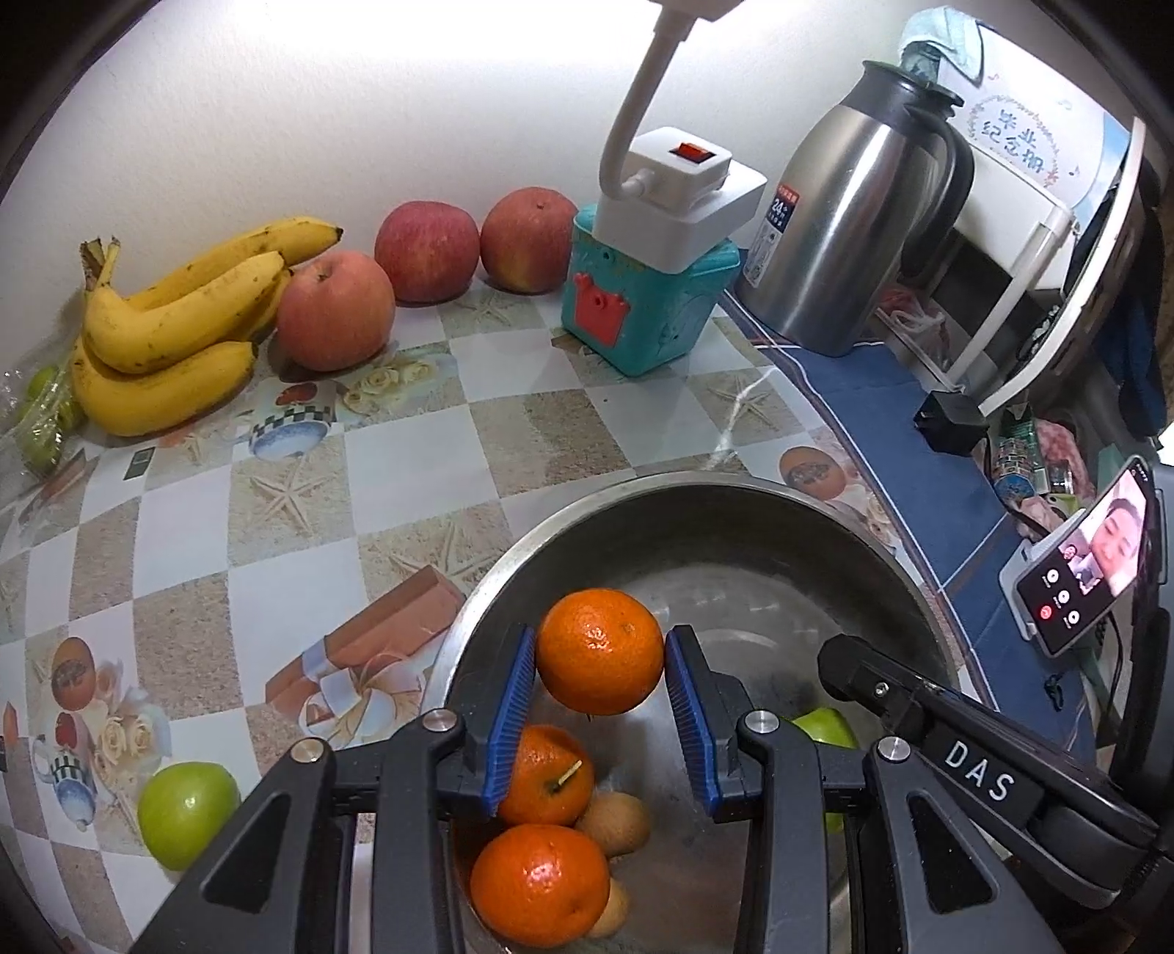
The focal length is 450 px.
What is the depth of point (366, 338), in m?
0.211
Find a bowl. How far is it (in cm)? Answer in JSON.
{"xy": [768, 571], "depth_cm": 20.3}
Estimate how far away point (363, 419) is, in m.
0.208
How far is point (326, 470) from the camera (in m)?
0.189
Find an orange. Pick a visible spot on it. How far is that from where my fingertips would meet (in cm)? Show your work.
Where the fingertips would meet: pixel (593, 634), depth ≈ 13.1 cm
Orange: pixel (601, 647), depth ≈ 11.0 cm
Forward = object depth - fingertip depth = 11.0 - 13.1 = -2.1 cm
Right of the fingertips ≈ 0.2 cm
Down from the fingertips ≈ -0.2 cm
Straight-line distance = √(forward² + right² + down²) = √((-2.1)² + 0.2² + (-0.2)²) = 2.1 cm
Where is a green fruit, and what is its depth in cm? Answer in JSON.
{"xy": [825, 723], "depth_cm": 14.1}
